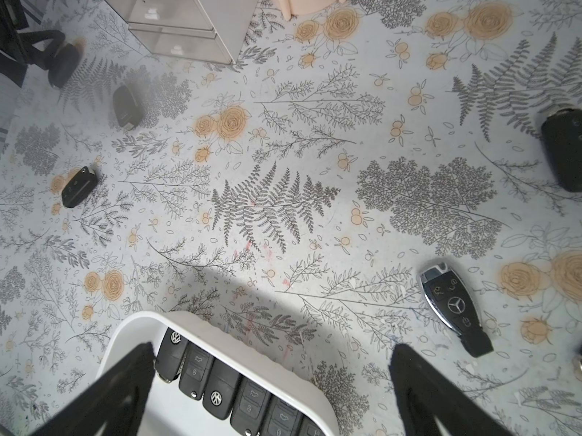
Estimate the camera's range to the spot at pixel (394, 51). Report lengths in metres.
Approx. 0.283 m
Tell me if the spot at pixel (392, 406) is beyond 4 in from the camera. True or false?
True
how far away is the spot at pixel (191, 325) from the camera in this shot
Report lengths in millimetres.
Approx. 240 mm
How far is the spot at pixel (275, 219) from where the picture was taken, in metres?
Approx. 0.285 m
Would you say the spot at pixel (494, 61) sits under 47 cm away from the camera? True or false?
True
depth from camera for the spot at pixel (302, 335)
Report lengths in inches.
Approx. 10.2 in
